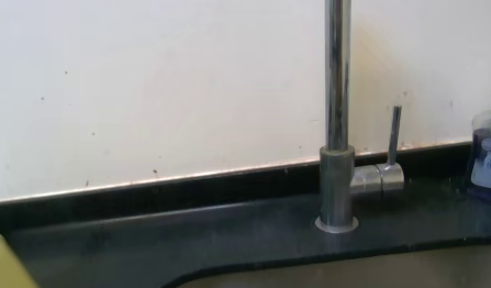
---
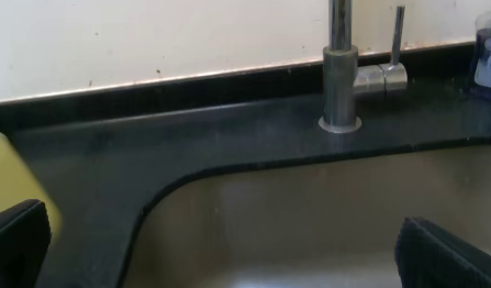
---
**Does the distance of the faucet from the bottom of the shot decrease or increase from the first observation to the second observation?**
increase

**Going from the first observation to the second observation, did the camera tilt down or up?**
down

